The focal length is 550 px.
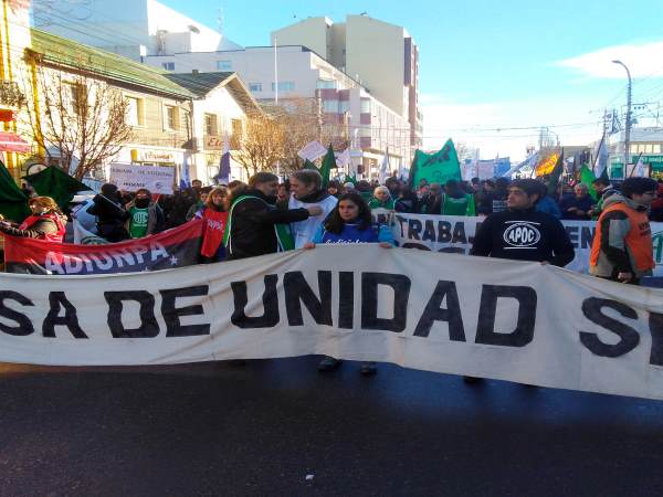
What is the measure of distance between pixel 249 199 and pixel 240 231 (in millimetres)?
316

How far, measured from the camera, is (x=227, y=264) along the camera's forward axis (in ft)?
14.7

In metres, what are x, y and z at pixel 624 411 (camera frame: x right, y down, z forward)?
(2.23, 1.24, 4.01)

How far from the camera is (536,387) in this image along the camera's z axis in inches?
175

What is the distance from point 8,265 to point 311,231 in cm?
388

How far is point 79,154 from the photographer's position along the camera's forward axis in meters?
21.6

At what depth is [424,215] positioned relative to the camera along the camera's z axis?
378 inches

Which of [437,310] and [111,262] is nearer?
[437,310]

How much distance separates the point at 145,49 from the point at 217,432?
2533 inches

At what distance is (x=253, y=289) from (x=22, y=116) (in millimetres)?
23894

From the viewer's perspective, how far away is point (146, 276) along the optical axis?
4512 millimetres

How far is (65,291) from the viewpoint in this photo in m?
4.53

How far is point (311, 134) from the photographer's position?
44186 millimetres

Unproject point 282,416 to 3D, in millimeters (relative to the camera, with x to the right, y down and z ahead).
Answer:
(-360, 1251, 4094)

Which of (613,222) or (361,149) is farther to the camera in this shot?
(361,149)

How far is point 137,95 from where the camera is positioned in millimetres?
30681

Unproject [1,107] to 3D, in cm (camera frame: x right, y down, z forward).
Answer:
(-1297, -556, 2255)

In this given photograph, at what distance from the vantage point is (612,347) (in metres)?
3.65

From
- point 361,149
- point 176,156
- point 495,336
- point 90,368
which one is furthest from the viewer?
point 361,149

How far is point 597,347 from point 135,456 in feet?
10.4

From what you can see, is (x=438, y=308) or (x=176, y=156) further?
(x=176, y=156)

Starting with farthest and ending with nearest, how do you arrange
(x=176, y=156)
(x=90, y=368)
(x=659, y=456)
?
1. (x=176, y=156)
2. (x=90, y=368)
3. (x=659, y=456)

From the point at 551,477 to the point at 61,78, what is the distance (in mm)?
24221
